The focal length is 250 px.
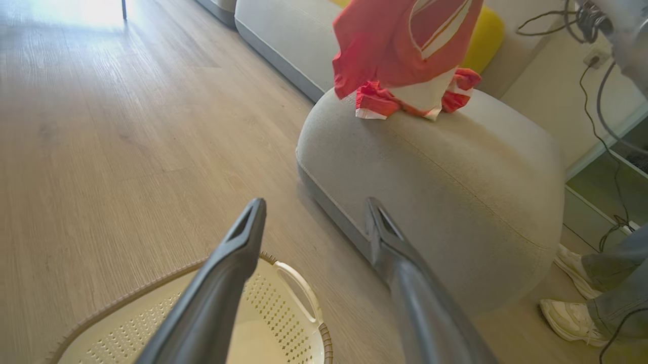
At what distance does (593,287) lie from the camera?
2.924 feet

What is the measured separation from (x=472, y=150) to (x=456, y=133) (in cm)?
5.1

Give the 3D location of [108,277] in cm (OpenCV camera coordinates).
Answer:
(-37.7, 18.6, 42.7)

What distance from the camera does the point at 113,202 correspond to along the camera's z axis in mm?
528

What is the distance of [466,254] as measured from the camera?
418 mm

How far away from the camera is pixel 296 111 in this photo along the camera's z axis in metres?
1.092

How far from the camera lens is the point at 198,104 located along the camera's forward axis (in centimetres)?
87.7

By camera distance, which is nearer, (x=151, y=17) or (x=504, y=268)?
(x=504, y=268)

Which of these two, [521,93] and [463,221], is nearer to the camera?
[463,221]

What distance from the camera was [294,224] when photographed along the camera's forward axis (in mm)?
658

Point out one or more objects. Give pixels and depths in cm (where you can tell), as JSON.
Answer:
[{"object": "red garment", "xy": [394, 45]}, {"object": "seat", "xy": [455, 177], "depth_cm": 42.3}]

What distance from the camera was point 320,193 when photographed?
2.095 feet

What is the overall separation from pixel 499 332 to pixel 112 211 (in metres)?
0.985

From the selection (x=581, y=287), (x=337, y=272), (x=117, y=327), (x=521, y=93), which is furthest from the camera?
(x=521, y=93)

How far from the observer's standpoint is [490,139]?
1.702 ft

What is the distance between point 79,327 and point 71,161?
48.4cm

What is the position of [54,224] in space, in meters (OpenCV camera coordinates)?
(-0.512, 0.099, 0.455)

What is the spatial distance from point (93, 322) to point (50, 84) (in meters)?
0.819
